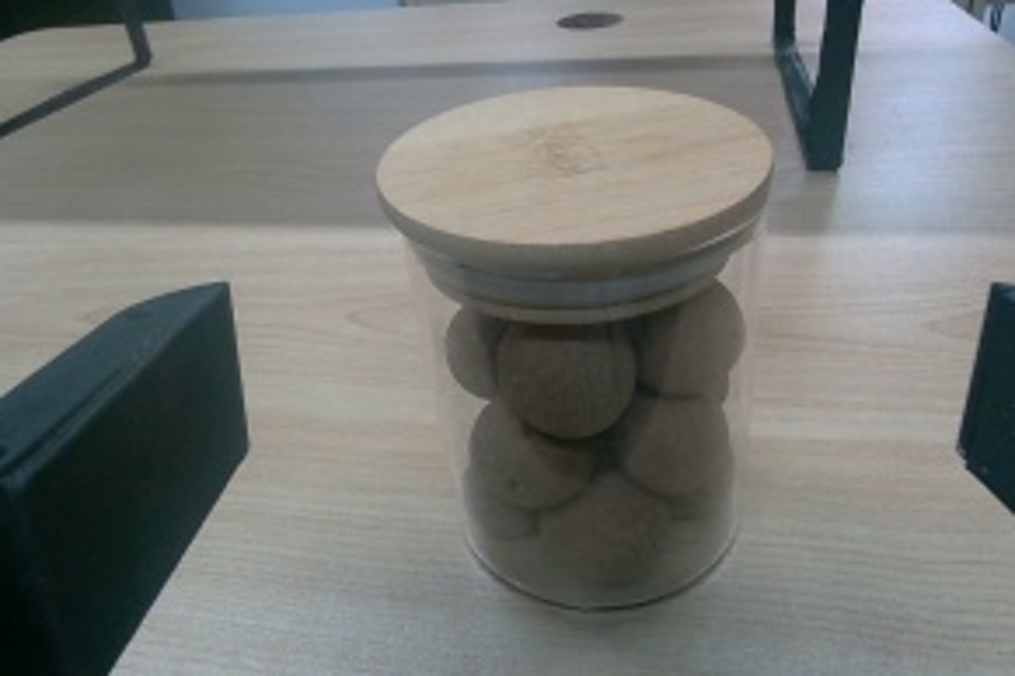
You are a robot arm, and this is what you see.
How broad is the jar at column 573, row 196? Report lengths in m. I'd put it at 0.065m.
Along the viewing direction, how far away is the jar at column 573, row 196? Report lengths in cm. Roughly 13.8cm.
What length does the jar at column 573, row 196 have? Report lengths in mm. My estimate is 114mm.
